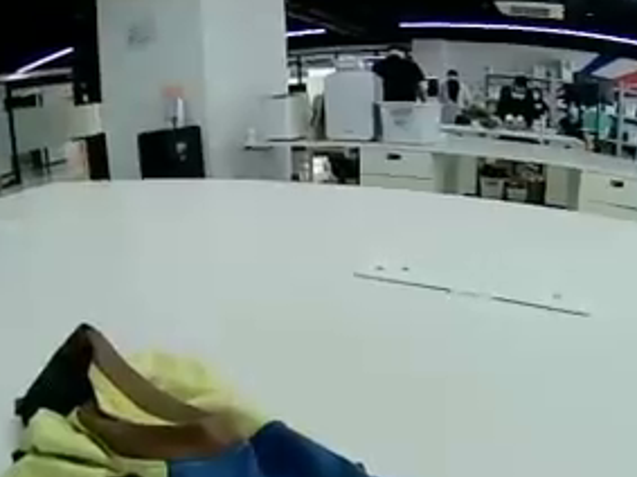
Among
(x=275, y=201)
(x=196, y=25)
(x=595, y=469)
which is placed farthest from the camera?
(x=196, y=25)

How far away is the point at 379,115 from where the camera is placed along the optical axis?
8.312 ft

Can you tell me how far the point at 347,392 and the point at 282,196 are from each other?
2.462 ft

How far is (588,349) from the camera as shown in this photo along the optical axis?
40.0cm

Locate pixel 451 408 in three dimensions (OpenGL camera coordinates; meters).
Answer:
(0.101, -0.123, -0.328)

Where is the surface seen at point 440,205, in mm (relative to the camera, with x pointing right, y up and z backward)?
(245, 69, -940)

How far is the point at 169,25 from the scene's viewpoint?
9.220 ft

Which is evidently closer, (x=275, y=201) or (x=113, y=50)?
(x=275, y=201)

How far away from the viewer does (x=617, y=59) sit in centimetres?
521.9

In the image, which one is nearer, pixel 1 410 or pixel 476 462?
pixel 476 462

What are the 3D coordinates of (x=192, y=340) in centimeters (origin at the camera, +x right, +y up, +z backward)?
(-11.8, -9.5, -42.7)

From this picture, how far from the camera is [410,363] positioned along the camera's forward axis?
0.39m

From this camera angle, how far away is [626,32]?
16.330ft

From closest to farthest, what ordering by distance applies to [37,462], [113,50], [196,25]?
1. [37,462]
2. [196,25]
3. [113,50]

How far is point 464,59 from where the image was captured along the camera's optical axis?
6.15m

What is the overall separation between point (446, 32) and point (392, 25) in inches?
29.96

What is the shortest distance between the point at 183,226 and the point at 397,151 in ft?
5.77

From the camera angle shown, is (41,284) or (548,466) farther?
(41,284)

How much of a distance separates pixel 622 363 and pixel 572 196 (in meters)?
2.27

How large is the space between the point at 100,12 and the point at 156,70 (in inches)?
32.31

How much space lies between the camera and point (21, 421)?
29.9cm

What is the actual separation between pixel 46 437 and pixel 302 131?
2.75m

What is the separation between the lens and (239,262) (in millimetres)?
653
